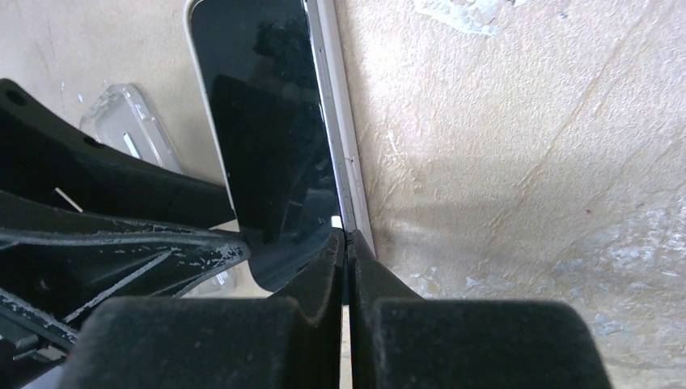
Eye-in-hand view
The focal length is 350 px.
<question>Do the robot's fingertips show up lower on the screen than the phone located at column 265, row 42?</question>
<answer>Yes.</answer>
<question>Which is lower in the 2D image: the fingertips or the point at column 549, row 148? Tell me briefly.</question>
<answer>In the 2D image, the fingertips appear lower than the point at column 549, row 148.</answer>
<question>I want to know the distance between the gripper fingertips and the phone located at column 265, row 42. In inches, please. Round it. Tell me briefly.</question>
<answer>3 inches, roughly.</answer>
